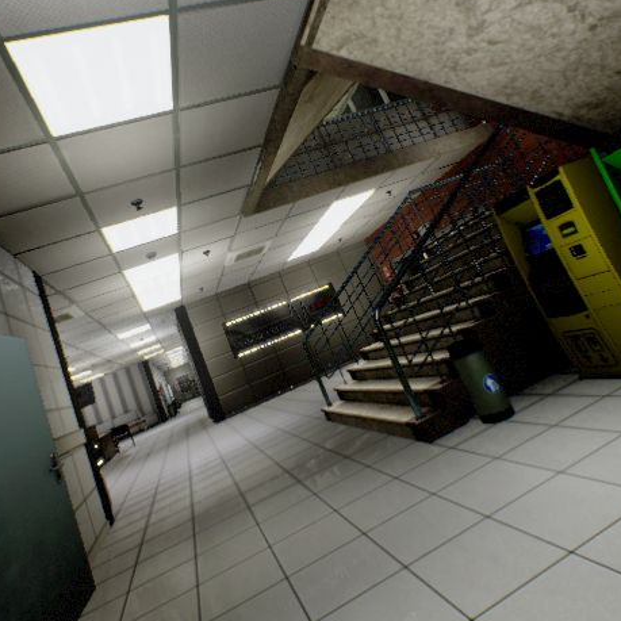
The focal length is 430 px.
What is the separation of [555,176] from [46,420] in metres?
4.38

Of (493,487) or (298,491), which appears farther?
(298,491)

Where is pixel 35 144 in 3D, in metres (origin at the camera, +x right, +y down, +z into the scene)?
(-2.13, -1.28, 3.02)

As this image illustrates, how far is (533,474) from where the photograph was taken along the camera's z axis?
2.66 m

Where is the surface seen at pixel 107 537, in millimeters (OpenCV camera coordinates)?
(-2233, 2443, 4790)

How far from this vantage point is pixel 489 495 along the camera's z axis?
2.61 metres

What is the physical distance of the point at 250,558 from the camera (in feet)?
9.75

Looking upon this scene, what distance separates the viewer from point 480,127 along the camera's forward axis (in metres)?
7.96

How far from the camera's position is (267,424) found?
8.16 meters

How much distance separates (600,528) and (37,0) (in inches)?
141

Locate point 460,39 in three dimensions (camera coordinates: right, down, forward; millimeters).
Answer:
(1058, -1938, 3021)

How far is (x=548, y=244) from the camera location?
371 cm

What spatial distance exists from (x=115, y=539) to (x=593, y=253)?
5093 millimetres

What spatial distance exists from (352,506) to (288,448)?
2.52 metres

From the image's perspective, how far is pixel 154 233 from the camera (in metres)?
5.80

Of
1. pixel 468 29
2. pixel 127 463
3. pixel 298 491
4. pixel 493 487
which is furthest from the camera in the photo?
pixel 127 463

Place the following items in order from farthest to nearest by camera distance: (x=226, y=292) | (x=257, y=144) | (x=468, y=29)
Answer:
(x=226, y=292) → (x=257, y=144) → (x=468, y=29)

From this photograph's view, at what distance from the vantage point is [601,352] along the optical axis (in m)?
3.61

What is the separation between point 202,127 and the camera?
3.77 m

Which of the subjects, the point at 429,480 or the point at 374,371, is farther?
the point at 374,371

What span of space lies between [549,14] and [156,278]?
278 inches

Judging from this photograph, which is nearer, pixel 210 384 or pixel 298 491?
pixel 298 491

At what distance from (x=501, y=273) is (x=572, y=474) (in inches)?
88.2
